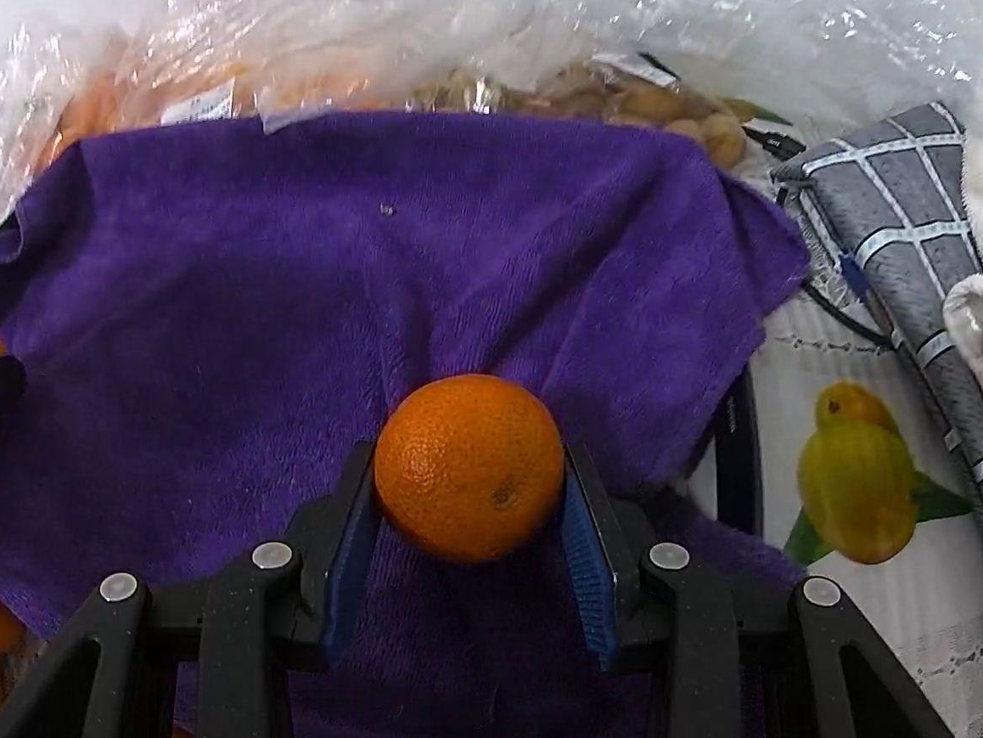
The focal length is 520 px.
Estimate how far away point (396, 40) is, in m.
0.202
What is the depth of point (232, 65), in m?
0.230
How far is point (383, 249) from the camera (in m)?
0.188
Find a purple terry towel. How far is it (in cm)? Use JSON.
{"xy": [221, 303], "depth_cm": 18.0}
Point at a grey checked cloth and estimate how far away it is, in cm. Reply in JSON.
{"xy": [881, 199], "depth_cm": 15.0}
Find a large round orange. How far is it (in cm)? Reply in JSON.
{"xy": [470, 453], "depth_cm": 9.9}
